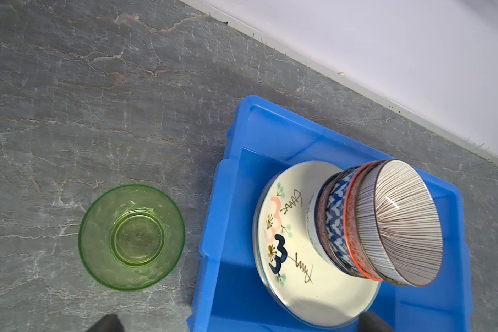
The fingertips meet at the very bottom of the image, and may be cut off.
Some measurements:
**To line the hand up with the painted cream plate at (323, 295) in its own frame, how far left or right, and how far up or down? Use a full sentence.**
Move the gripper 4.7 inches to the right and 6.5 inches down.

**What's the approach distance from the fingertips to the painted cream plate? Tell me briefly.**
Roughly 6.3 inches ahead of the tips.

